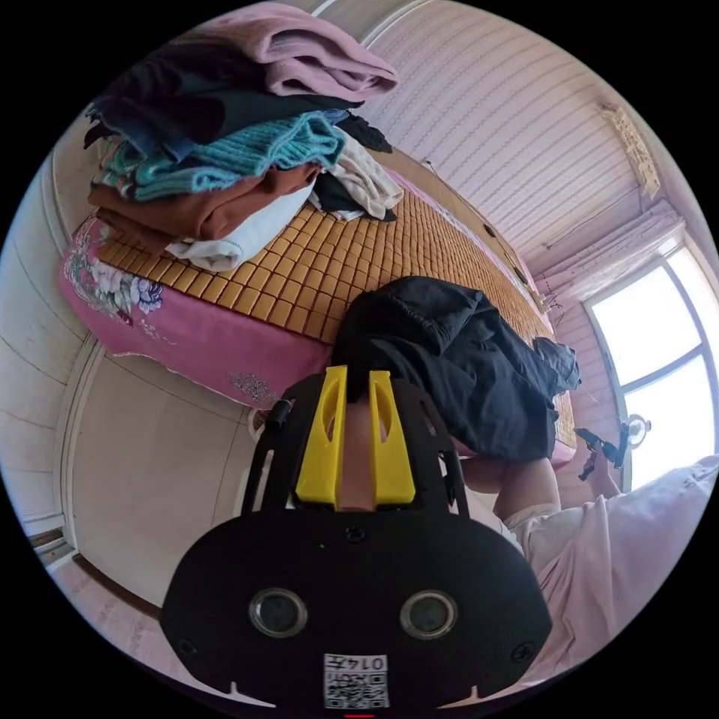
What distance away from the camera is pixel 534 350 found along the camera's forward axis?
0.854m

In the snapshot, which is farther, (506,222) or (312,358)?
(506,222)

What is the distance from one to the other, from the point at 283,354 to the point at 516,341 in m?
0.757

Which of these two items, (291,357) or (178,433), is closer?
(291,357)

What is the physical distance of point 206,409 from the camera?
24.88 inches

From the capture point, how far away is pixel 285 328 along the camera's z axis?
0.929 ft

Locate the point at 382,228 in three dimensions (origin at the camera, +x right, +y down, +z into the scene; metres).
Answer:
(0.062, -0.359, 0.513)

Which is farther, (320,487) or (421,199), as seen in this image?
(421,199)

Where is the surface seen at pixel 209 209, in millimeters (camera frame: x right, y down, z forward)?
(-129, -130, 127)

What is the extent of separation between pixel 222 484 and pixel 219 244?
2.444 ft

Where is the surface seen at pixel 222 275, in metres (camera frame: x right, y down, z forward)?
(-0.202, -0.126, 0.262)

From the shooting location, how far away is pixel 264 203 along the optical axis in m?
0.178

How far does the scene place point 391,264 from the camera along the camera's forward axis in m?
0.448

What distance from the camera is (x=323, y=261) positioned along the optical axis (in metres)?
0.359

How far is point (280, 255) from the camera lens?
32.2cm

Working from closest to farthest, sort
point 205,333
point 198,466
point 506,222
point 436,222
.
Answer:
point 205,333
point 198,466
point 436,222
point 506,222

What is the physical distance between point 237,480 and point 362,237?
0.841 m

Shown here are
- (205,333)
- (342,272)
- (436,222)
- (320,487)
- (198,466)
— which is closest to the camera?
(320,487)

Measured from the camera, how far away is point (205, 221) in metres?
0.130

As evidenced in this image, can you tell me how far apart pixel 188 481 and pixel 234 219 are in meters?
0.800

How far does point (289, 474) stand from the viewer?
63 mm

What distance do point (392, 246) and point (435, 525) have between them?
0.561m

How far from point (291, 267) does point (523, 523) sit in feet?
2.428
